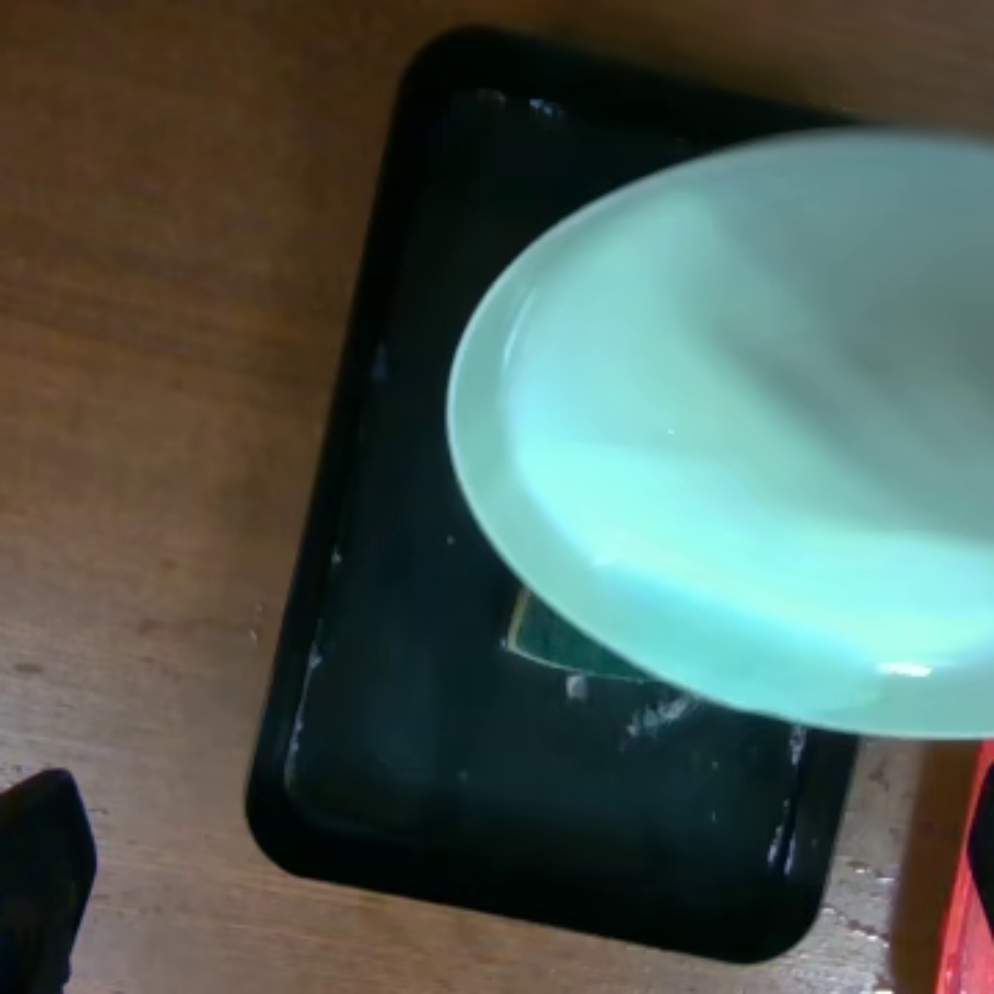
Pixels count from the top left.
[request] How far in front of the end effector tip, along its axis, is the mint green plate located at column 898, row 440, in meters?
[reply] approx. 0.116 meters
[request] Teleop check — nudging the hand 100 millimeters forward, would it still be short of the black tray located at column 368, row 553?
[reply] yes
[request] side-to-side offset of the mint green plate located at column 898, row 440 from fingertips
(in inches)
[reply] right by 3.2 inches
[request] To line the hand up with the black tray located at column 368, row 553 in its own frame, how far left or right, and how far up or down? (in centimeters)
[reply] left by 5.9 centimeters and down by 8.4 centimeters
